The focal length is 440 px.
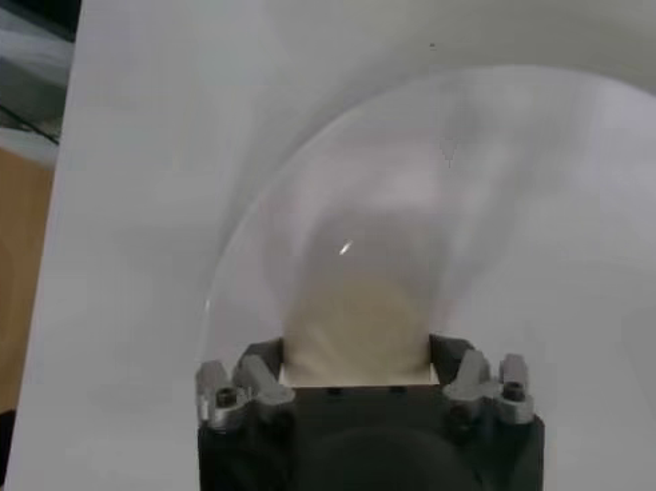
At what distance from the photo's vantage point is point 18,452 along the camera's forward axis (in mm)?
263

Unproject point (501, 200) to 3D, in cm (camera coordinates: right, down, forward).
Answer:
(9.4, -2.4, 23.4)

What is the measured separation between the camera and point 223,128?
25.4 centimetres

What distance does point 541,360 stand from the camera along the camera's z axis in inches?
9.28

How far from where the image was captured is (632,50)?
23.7 centimetres

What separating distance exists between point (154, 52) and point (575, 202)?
250 mm

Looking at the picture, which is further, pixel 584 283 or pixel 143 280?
pixel 143 280

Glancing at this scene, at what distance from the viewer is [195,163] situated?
0.255 metres

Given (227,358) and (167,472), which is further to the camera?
(167,472)

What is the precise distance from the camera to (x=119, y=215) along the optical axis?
0.259m

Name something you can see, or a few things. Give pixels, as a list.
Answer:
- steamed baozi (357, 322)

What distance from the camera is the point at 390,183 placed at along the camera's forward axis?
9.13 inches

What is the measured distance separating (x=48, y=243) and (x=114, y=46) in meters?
0.121

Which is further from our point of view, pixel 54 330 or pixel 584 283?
pixel 54 330

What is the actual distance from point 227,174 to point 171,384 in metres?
0.126

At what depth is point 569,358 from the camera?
0.235m

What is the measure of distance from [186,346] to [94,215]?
9.3cm

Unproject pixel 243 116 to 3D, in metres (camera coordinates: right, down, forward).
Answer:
(-0.048, -0.073, 0.253)
